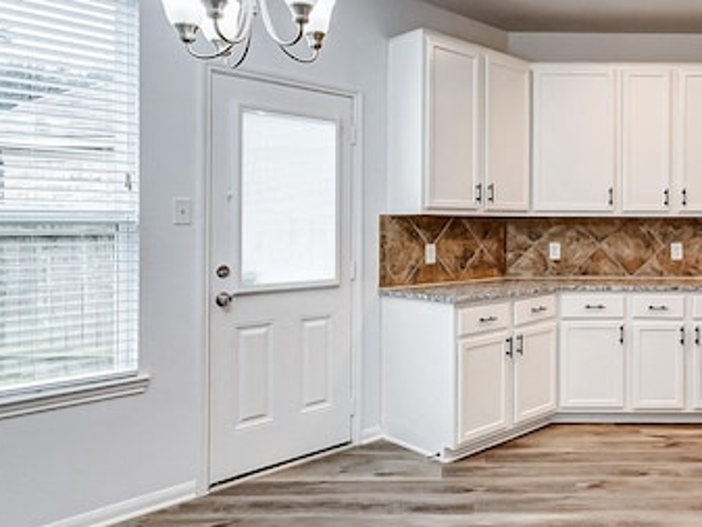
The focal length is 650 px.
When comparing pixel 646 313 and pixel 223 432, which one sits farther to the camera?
pixel 646 313

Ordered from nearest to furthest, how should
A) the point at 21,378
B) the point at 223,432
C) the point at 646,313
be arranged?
the point at 21,378
the point at 223,432
the point at 646,313

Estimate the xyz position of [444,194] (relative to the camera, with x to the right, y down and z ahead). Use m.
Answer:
(0.54, -0.40, 3.63)

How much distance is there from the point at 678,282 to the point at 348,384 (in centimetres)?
222

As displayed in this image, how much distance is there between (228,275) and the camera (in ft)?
10.2

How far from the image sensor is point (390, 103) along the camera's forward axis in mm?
3677

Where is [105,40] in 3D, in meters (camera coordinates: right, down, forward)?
(-0.97, -0.90, 2.66)

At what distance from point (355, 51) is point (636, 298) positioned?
223 cm

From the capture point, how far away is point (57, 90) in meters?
2.57

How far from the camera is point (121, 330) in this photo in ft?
9.24

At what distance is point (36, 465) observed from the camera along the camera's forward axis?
2.63 m

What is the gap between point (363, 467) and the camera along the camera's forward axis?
3347 mm

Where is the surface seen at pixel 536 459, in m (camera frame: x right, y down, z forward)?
(0.97, 1.01, 3.37)

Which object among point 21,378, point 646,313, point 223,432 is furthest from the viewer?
point 646,313

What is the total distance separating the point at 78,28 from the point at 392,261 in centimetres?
198

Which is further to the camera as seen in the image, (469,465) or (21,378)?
(469,465)

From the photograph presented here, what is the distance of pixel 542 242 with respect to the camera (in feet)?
14.6

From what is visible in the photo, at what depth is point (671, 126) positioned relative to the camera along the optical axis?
395 centimetres

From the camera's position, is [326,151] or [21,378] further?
[326,151]

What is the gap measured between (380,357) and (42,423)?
173 cm

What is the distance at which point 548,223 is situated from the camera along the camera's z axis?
442 centimetres

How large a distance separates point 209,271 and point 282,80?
99 centimetres

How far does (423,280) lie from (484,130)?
98 cm
